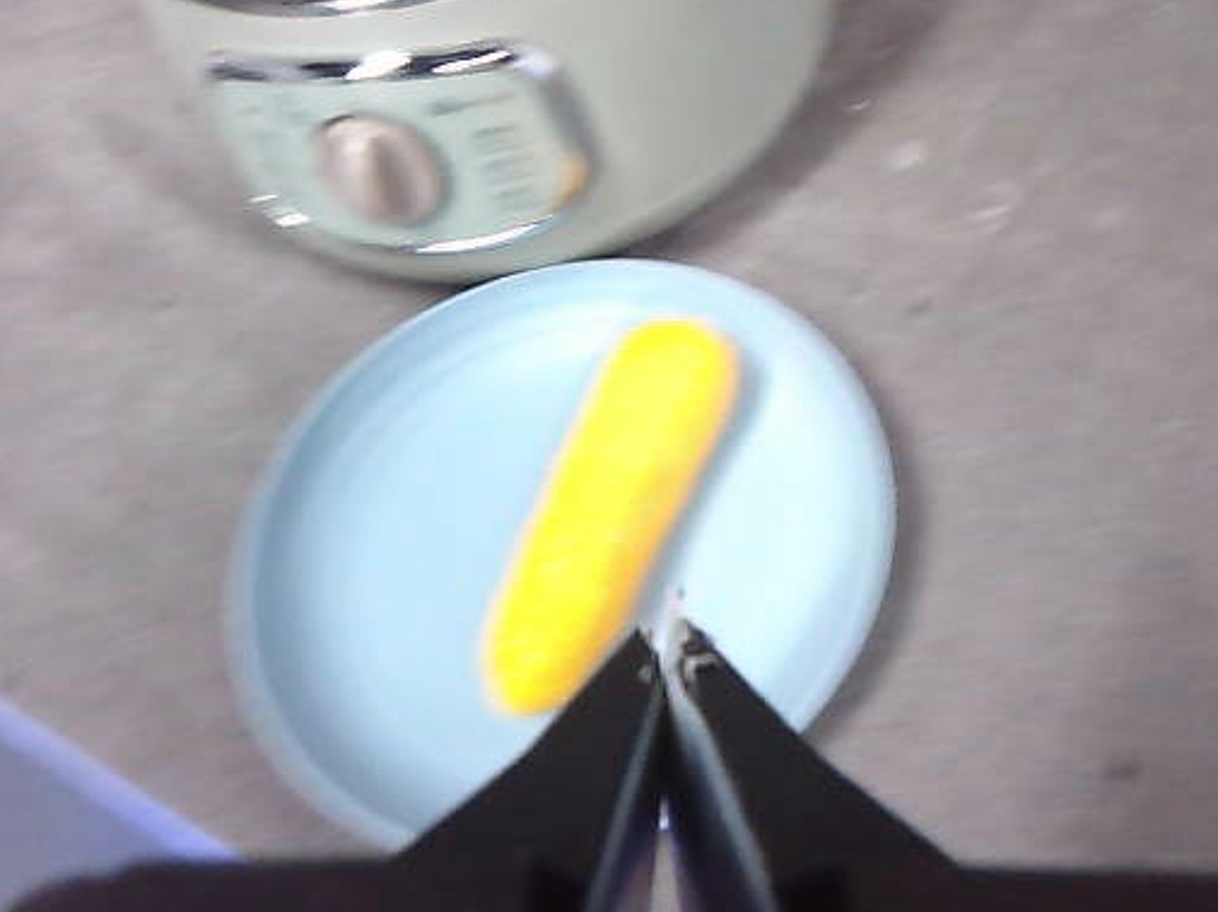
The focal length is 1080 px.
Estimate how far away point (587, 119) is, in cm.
33.7
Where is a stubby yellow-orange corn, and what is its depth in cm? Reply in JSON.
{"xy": [652, 421], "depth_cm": 32.8}
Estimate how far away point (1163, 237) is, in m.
0.375
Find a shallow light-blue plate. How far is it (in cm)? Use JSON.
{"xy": [399, 488], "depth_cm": 36.8}
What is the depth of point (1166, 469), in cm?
33.1
